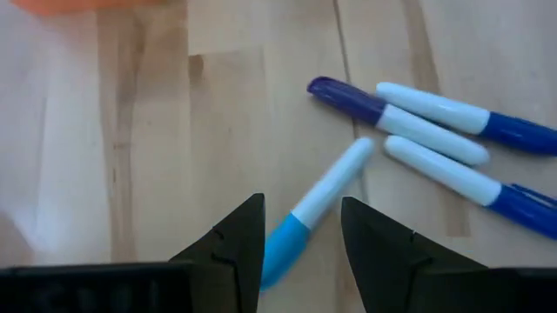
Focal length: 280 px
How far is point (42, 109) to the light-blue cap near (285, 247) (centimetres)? 16.2 centimeters
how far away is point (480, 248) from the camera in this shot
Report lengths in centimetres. 12.6 centimeters
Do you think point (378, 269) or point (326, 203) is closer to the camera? point (378, 269)
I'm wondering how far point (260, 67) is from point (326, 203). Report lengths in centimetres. 8.1 centimeters
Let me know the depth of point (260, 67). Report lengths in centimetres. 15.4 centimeters
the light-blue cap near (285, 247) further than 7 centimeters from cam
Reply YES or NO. YES
